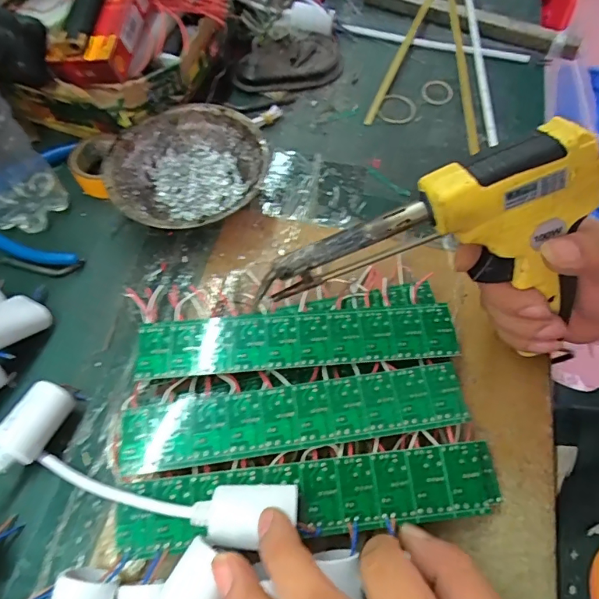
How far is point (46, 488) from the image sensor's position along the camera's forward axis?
0.954ft

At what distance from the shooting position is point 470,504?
25.8 cm

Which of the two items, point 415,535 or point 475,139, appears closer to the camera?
point 415,535

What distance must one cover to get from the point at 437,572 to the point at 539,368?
0.526 ft

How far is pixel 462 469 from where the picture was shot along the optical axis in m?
0.265

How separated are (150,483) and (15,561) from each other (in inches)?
3.80

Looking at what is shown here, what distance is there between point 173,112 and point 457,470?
0.347 m

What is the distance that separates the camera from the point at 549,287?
27.4cm

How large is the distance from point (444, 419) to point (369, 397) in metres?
0.046

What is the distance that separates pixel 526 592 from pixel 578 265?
0.605 ft

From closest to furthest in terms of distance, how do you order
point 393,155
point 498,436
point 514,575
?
point 514,575 < point 498,436 < point 393,155

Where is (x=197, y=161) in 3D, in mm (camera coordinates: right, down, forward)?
(-90, -122, 408)

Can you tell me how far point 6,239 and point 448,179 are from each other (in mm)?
337

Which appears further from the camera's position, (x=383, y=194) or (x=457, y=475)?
(x=383, y=194)

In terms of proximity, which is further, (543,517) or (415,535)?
(543,517)

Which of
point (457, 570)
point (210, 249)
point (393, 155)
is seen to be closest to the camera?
point (457, 570)

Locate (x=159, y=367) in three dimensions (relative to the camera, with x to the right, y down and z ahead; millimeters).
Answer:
(-88, 42, 290)

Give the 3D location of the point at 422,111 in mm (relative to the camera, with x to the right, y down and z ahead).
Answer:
(118, -181, 448)

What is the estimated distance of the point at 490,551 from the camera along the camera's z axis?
0.883ft

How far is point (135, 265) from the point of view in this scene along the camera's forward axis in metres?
0.370

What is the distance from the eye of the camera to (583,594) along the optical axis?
9.33 inches

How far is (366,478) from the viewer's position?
0.263 metres

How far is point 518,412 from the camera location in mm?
308
